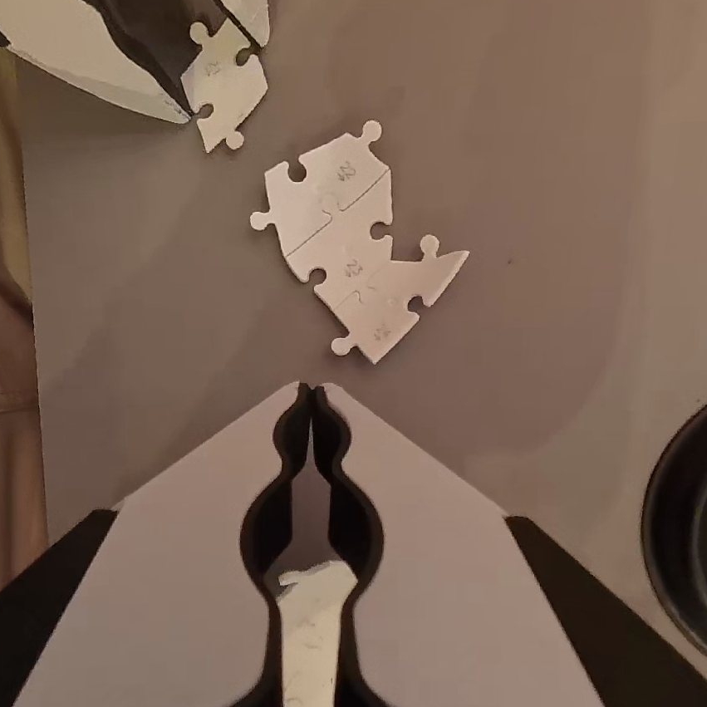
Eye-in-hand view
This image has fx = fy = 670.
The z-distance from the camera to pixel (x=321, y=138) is 22.2 centimeters.
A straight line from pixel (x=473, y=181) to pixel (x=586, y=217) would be 3.4 centimeters long.
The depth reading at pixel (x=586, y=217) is 20.3 centimeters.
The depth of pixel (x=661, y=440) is 19.4 centimeters.
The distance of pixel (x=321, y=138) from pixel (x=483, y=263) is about 6.5 centimeters.
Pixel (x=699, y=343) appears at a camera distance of 19.4 centimeters.
